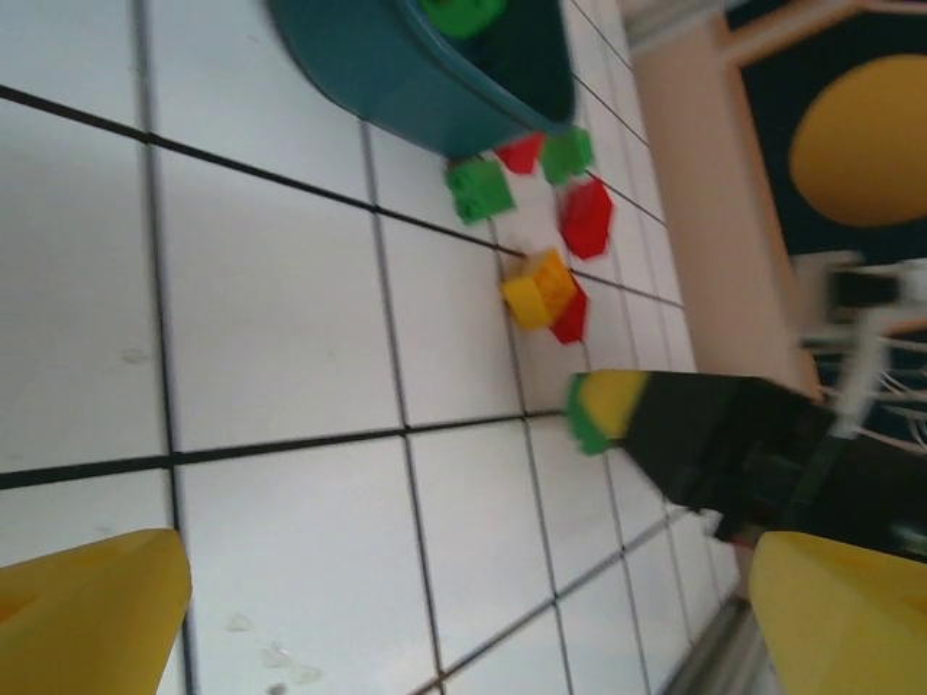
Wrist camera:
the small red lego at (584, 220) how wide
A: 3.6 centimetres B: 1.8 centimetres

A

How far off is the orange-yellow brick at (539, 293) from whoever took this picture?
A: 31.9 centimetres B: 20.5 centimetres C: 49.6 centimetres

A

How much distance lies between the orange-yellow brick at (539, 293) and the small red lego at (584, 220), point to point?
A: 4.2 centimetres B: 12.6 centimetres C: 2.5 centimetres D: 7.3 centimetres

B

